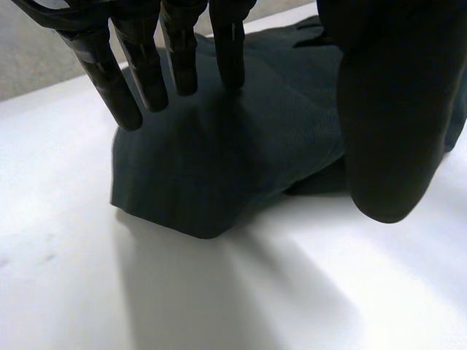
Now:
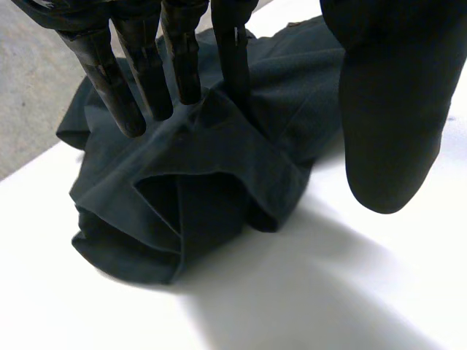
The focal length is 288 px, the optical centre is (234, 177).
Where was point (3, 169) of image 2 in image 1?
[17, 87]
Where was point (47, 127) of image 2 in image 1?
[71, 60]
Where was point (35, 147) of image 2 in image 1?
[54, 76]
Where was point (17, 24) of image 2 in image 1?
out of view
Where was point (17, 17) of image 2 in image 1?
out of view
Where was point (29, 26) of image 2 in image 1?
out of view
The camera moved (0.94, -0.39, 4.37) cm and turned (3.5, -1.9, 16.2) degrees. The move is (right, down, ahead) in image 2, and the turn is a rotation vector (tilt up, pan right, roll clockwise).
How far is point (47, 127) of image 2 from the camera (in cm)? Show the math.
Match in image 1: (71, 60)
Lens distortion: small
Without the rotation = (71, 60) rotated by (-3.5, 1.9, -16.2) degrees = (63, 128)
Shift in x = 63 - 47 = 16 px
Pixels from centre = 63 - 234 = -171 px
Depth = (focal length × move right - pixels from centre × move ahead) / shift = (288 × 0.94 - (-171) × 4.37) / 16 = (270.72 - (-747.27)) / 16 = 1017.99 / 16 = 63.6 cm
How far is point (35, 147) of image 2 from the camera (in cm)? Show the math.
Match in image 1: (54, 76)
Lens distortion: small
Without the rotation = (54, 76) rotated by (-3.5, 1.9, -16.2) degrees = (52, 148)
Shift in x = 52 - 35 = 17 px
Pixels from centre = 52 - 234 = -182 px
Depth = (focal length × move right - pixels from centre × move ahead) / shift = (288 × 0.94 - (-182) × 4.37) / 17 = (270.72 - (-795.34)) / 17 = 1066.06 / 17 = 62.7 cm
